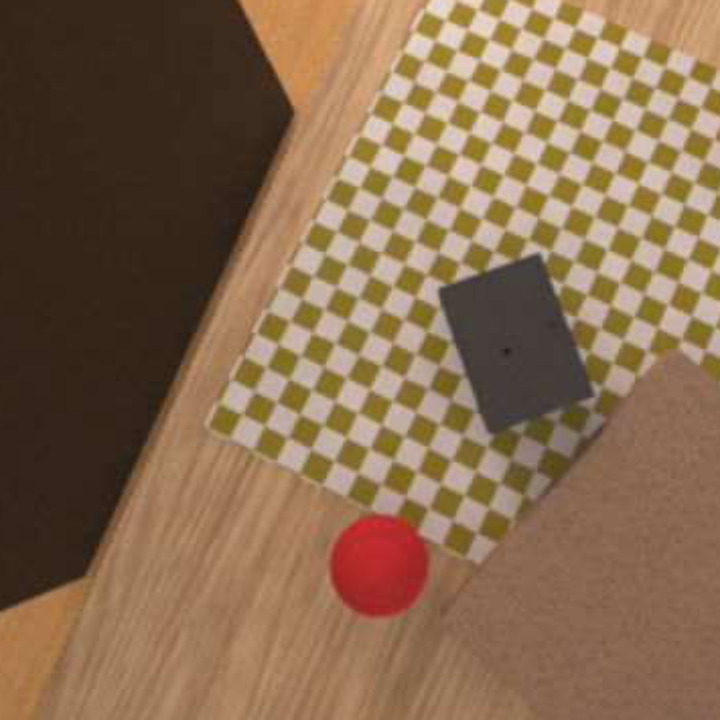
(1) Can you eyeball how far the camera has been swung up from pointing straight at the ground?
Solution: 8°
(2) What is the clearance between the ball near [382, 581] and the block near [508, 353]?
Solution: 0.082 meters
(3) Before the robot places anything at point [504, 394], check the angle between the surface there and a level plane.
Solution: 0°
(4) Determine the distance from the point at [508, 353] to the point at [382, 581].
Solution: 0.170 meters
